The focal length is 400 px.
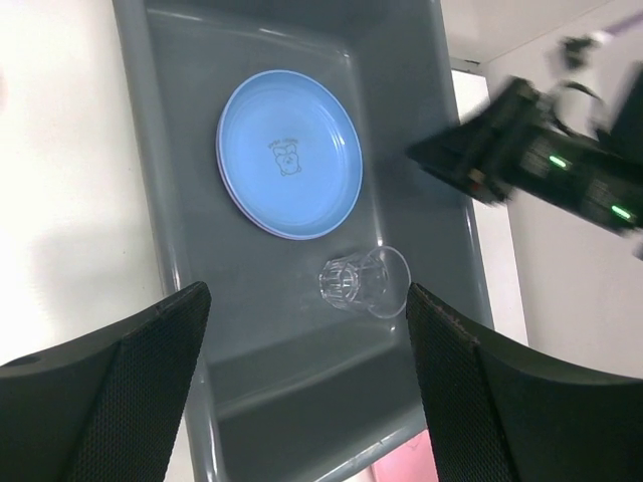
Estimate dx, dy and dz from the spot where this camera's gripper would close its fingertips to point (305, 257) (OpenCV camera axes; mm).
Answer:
(-14, 0, 351)

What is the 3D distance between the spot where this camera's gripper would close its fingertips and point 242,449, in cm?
27.1

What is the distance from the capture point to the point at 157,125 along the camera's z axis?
27.4 centimetres

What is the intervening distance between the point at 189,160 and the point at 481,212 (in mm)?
548

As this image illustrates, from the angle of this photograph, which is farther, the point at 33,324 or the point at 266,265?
the point at 266,265

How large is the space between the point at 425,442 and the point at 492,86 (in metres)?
0.691

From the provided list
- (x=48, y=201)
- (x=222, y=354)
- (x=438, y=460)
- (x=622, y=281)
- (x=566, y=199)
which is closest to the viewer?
(x=438, y=460)

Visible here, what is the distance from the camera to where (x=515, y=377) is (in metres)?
0.066

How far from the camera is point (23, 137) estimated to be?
1.125 ft

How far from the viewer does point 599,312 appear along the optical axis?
72.0 cm

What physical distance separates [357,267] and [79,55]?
392 millimetres

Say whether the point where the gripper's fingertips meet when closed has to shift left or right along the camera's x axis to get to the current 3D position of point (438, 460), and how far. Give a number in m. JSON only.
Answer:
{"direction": "right", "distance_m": 0.038}

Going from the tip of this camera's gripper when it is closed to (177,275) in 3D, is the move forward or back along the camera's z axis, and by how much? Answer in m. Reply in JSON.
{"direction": "forward", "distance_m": 0.123}

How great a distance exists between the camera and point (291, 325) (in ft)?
1.575

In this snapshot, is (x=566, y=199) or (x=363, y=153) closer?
(x=566, y=199)

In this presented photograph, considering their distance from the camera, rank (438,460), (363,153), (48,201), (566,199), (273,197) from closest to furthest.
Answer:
(438,460), (566,199), (48,201), (273,197), (363,153)

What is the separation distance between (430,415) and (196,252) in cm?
35.0

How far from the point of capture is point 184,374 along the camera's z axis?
0.123m

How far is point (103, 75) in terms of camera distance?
0.384 meters

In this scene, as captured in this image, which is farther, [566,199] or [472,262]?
[472,262]

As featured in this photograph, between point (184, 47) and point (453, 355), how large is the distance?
449mm

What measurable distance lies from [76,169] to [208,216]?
13.0cm

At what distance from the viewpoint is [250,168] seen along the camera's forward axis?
0.450 metres

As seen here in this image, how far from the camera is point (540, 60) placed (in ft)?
2.415

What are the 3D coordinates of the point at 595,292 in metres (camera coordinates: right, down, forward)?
(0.505, 0.089, 0.720)

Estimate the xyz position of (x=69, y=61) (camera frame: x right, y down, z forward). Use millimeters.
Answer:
(-238, -173, 368)

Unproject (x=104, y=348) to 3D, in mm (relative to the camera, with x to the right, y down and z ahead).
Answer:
(-47, 22, 84)
